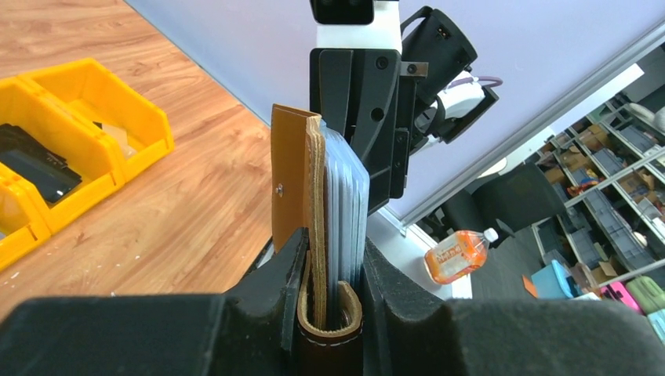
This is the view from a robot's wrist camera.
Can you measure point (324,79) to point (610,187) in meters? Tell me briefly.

The distance of point (324,79) from point (610,187) is about 5.600 metres.

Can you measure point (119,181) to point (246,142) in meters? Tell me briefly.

The distance of point (119,181) from point (246,142) is about 0.323 metres.

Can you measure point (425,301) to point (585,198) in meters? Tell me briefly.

The distance of point (425,301) from point (585,198) is about 5.559 metres.

